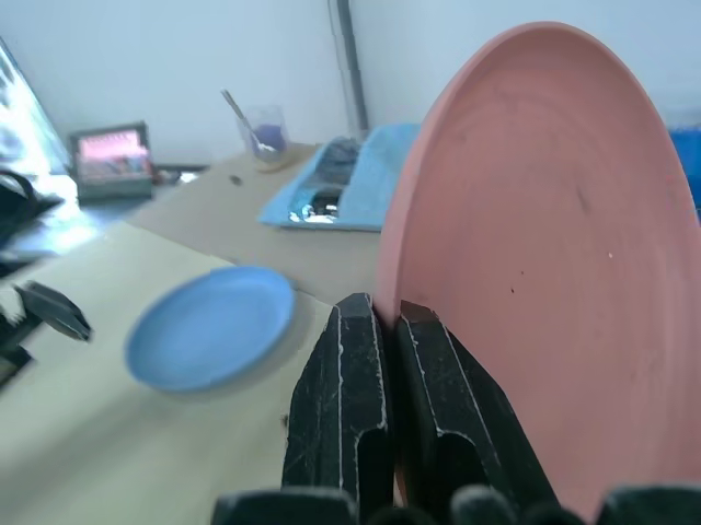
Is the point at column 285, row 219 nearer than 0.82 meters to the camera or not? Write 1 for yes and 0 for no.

1

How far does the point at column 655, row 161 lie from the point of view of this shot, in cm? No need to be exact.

18 centimeters

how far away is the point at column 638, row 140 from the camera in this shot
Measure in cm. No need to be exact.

17 centimeters

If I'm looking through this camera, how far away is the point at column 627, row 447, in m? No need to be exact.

0.16 meters

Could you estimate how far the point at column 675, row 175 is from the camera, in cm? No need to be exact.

18 centimeters

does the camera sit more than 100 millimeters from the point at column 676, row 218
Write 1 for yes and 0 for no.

1

